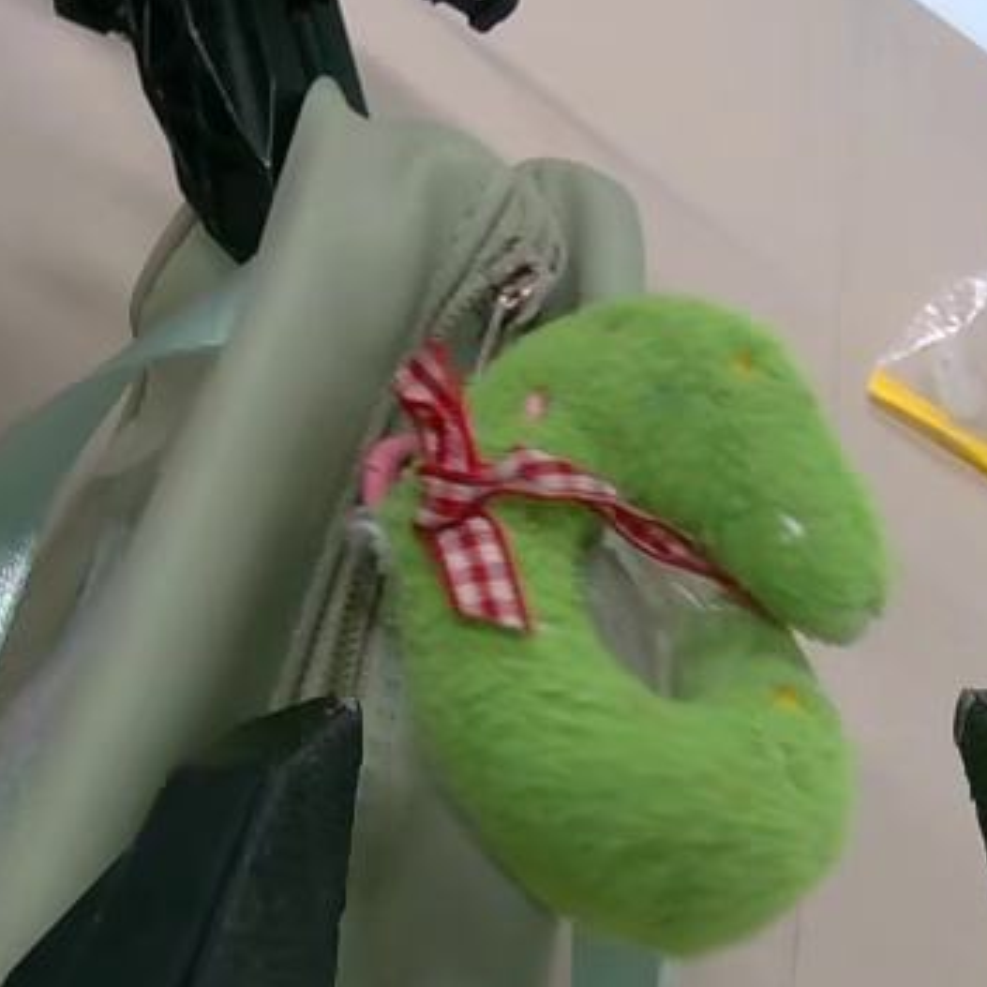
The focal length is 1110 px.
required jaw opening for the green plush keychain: 1.9 inches.
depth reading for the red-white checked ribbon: 4.4 inches.
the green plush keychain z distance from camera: 3.8 inches.
